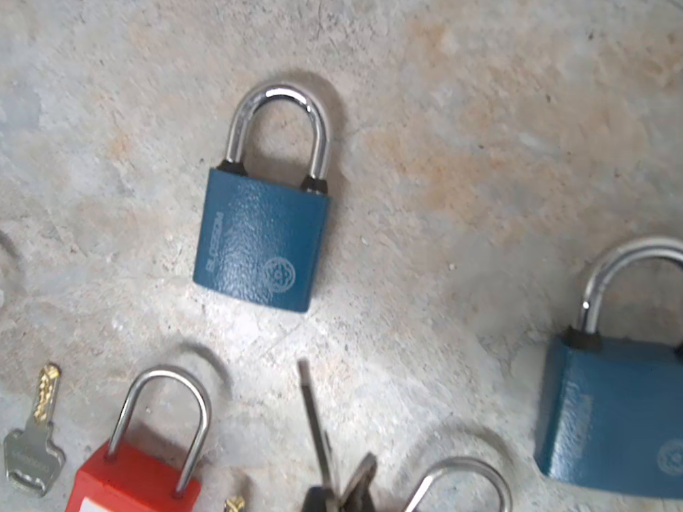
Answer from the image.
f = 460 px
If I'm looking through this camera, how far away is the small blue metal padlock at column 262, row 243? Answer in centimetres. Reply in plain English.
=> The small blue metal padlock at column 262, row 243 appears at a camera distance of 13.4 cm.
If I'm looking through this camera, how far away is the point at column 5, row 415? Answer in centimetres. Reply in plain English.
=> The point at column 5, row 415 appears at a camera distance of 17.3 cm.
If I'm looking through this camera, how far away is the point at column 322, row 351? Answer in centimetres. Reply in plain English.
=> The point at column 322, row 351 appears at a camera distance of 15.4 cm.
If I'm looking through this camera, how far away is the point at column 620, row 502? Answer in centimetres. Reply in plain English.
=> The point at column 620, row 502 appears at a camera distance of 15.3 cm.
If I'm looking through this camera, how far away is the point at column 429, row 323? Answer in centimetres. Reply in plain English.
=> The point at column 429, row 323 appears at a camera distance of 14.9 cm.
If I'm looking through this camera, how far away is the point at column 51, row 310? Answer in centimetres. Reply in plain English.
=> The point at column 51, row 310 appears at a camera distance of 16.2 cm.
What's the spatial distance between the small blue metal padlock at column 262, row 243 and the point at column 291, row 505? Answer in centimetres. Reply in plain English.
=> The point at column 291, row 505 lies at a distance from the small blue metal padlock at column 262, row 243 of about 9.4 cm.
